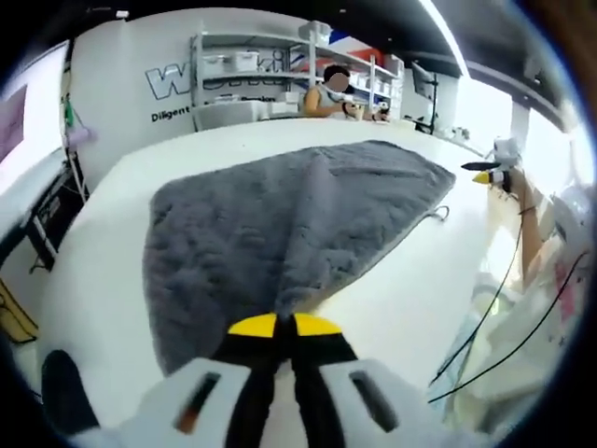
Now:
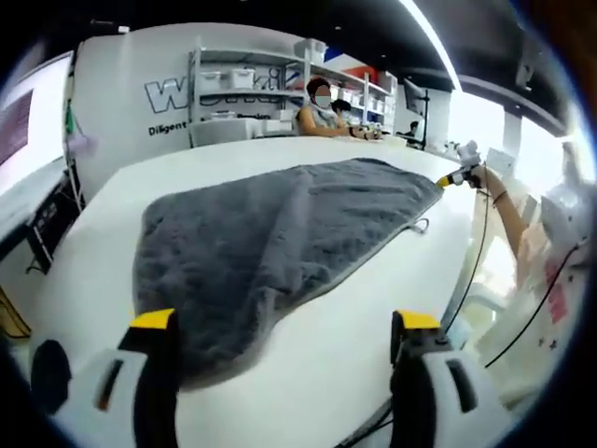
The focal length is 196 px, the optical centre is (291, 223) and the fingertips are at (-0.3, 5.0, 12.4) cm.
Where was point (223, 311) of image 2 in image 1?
[250, 309]
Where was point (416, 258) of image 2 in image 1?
[438, 246]
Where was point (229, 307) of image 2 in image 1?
[256, 304]
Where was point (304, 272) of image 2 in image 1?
[332, 262]
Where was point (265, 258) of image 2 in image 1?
[290, 247]
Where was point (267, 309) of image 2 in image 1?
[296, 304]
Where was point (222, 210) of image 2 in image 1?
[238, 194]
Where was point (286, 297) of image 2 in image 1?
[316, 290]
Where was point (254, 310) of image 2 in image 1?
[283, 306]
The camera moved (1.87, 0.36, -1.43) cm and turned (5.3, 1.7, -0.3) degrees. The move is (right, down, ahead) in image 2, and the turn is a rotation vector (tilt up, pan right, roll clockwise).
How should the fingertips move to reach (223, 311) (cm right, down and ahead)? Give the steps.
In image 1: (250, 309)
Lens distortion: too large to triangulate
Depth ≈ 13.1 cm
Right of the camera ≈ -5.2 cm
Down from the camera ≈ 6.6 cm
Offset = (right, down, depth) − fingertips = (-5.2, 6.6, 13.1) − (-0.3, 5.0, 12.4) = (-4.9, 1.6, 0.7) cm
Between the fingers? maybe
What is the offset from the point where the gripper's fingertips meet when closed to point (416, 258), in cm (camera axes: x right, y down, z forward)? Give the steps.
In image 1: (438, 246)
Lens distortion: too large to triangulate
Depth ≈ 20.2 cm
Right of the camera ≈ 15.3 cm
Down from the camera ≈ 4.3 cm
Offset = (right, down, depth) − fingertips = (15.3, 4.3, 20.2) − (-0.3, 5.0, 12.4) = (15.6, -0.7, 7.8) cm
Between the fingers? no
